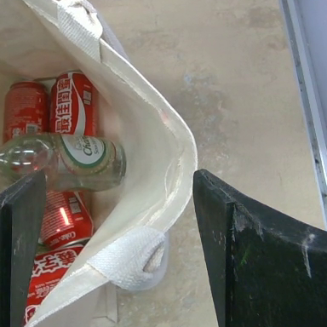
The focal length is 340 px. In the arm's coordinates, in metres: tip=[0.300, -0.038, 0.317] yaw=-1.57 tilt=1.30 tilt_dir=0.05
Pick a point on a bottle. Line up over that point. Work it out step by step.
Bottle: pixel (66, 162)
Spot straight below the gripper: (156, 244)
Error right in the picture: about -0.088 m
Error up in the picture: about 0.074 m
Picture right, in the arm's axes = (cos(yaw), sin(yaw)) = (cos(-1.57), sin(-1.57)) = (0.001, -1.000)
Picture up, in the arm's axes = (-sin(yaw), cos(yaw)) = (1.000, 0.001)
Move = error right * picture right + error up * picture up = -0.088 * (0.001, -1.000) + 0.074 * (1.000, 0.001) = (0.074, 0.088) m
Goal = tip + move = (0.300, -0.038) + (0.074, 0.088) = (0.374, 0.050) m
Length of the move = sqrt(0.074^2 + 0.088^2) = 0.115 m
Lined up already (within 0.02 m)? 0.115 >= 0.02, so no
